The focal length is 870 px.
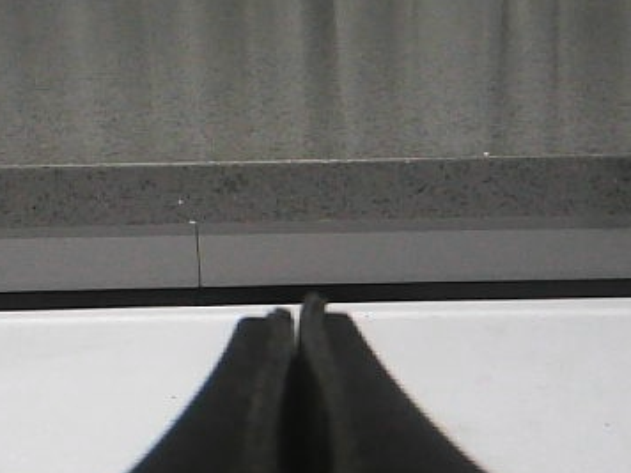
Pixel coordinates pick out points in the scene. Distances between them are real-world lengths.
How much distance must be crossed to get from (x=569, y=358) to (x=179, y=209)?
237mm

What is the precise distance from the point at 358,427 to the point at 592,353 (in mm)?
435

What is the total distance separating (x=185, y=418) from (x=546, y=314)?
0.467 metres

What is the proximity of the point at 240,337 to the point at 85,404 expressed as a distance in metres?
0.364

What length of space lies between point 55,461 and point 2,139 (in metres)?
0.232

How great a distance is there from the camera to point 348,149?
0.522m

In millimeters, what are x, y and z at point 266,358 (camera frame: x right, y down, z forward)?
(-6, 15, 108)

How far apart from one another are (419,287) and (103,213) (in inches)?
7.96

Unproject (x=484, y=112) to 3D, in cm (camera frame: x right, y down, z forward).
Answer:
(11.5, -8.5, 59.1)

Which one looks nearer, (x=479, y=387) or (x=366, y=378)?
(x=366, y=378)

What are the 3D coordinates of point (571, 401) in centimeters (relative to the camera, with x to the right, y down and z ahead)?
(12.9, 8.3, 45.3)

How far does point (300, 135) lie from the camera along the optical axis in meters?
0.552

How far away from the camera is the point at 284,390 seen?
0.105 m

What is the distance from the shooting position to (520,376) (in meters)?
0.474

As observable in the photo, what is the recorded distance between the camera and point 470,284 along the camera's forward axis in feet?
1.833

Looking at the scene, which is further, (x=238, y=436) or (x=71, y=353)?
(x=71, y=353)

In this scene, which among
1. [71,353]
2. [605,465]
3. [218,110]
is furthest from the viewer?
[218,110]

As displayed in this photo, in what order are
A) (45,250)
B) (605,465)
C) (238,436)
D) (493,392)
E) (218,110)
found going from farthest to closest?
(218,110)
(45,250)
(493,392)
(605,465)
(238,436)

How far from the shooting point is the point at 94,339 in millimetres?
512

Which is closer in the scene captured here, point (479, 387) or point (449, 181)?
point (479, 387)

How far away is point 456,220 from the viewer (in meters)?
0.523

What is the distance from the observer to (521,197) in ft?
1.690

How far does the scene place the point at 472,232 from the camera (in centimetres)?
53.9
